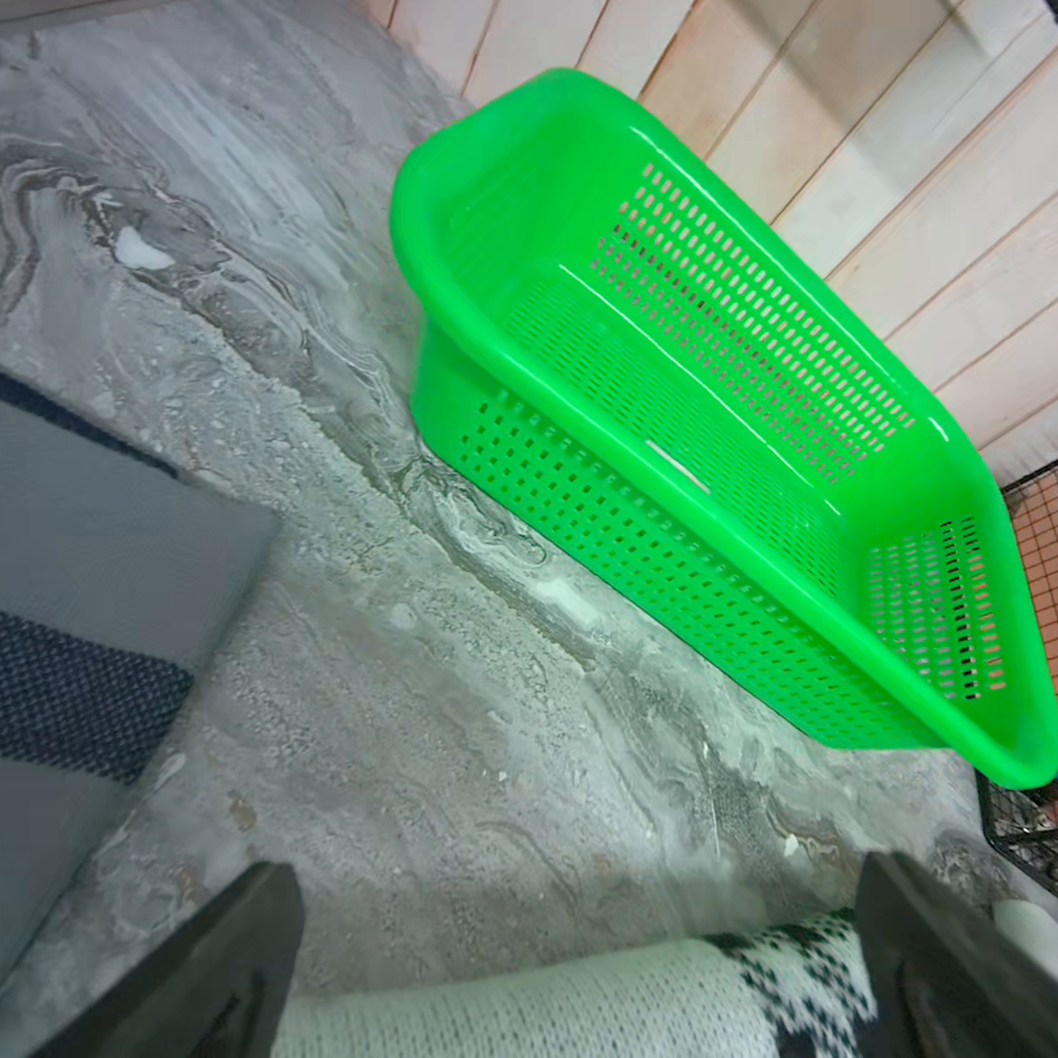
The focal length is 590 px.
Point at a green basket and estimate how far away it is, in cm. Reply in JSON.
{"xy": [655, 391], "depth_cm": 39.6}
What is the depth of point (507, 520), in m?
0.285
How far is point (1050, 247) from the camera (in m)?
0.445
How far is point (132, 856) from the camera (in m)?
0.163
